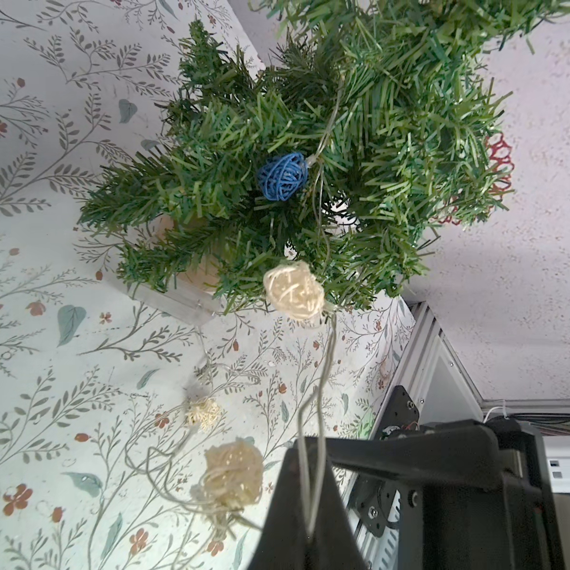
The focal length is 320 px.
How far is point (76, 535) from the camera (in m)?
0.240
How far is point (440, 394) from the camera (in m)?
0.634
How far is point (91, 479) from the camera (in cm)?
25.4
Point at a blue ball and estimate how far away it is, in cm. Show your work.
Location: (282, 173)
Edges: (259, 185), (307, 170)
Span in the image = sqrt((307 - 259)**2 + (185 - 170)**2) = 50 px
Physical span ~ 2.9 cm
Depth = focal length * physical span / span in the image = 320 * 2.9 / 50 = 18.6 cm
